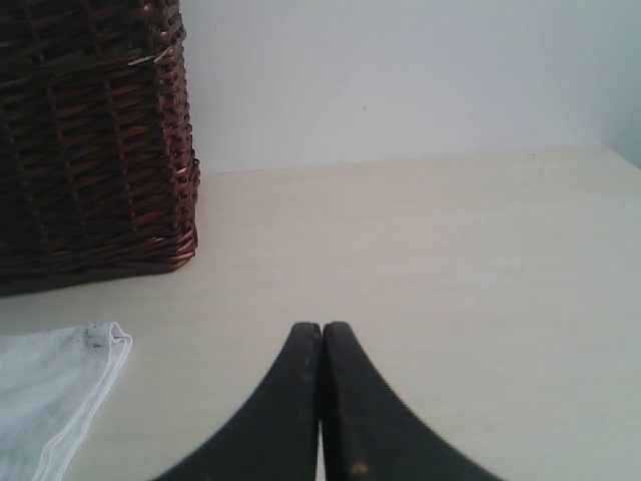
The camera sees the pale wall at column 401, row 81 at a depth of 24.6 in.
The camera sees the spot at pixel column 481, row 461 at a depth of 11.7 in.
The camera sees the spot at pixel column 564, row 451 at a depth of 11.8 in.
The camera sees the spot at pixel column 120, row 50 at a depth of 15.1 in.
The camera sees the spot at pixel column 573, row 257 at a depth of 18.4 in.
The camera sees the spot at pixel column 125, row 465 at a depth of 12.1 in.
